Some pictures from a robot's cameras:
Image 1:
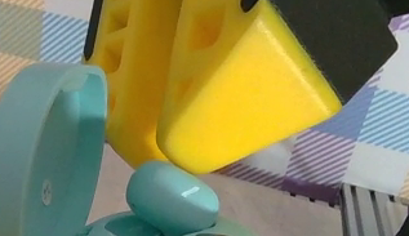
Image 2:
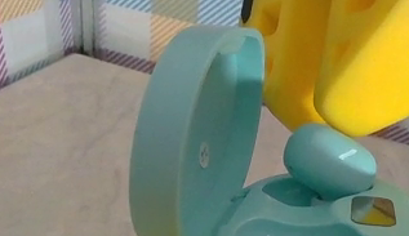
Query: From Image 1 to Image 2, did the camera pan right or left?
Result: left
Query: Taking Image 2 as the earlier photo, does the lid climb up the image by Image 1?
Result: no
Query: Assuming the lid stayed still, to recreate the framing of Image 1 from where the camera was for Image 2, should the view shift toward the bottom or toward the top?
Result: toward the top
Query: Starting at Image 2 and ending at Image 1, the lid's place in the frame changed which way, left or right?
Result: left
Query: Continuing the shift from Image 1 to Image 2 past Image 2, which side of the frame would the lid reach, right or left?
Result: right
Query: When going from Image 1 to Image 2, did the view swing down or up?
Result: down
